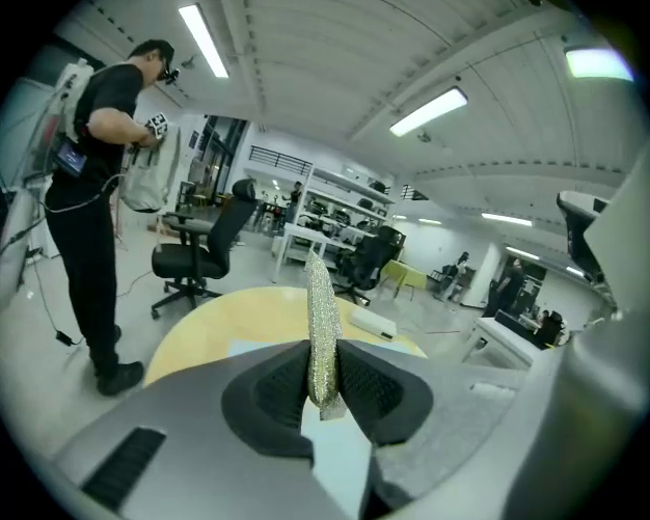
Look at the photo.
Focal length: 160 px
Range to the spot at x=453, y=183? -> 2.98 m
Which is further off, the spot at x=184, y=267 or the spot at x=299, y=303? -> The spot at x=184, y=267
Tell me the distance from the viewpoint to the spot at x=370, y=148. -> 3.17 m
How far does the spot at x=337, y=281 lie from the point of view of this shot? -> 2.90 m
